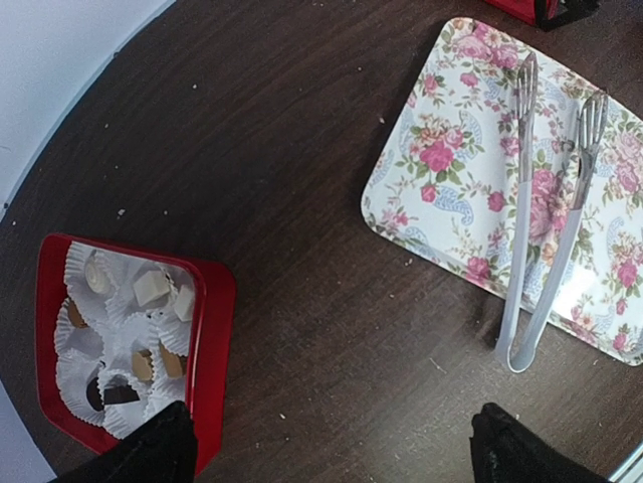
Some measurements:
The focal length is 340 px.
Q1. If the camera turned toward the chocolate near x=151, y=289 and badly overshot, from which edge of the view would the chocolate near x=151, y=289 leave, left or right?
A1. right

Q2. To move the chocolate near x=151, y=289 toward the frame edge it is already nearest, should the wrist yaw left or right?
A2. right

